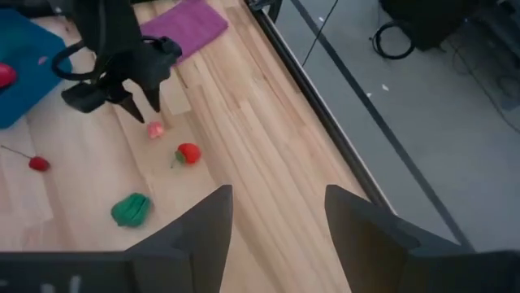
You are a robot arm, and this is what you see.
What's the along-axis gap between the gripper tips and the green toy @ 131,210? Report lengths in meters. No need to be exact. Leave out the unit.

0.25

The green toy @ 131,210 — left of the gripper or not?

yep

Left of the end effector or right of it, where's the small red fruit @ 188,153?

left

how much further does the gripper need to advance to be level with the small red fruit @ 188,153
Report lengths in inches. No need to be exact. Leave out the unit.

13

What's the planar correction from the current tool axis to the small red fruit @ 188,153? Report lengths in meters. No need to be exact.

0.13 left and 0.12 down

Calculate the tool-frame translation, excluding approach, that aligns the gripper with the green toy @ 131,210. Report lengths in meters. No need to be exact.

0.21 left and 0.18 down

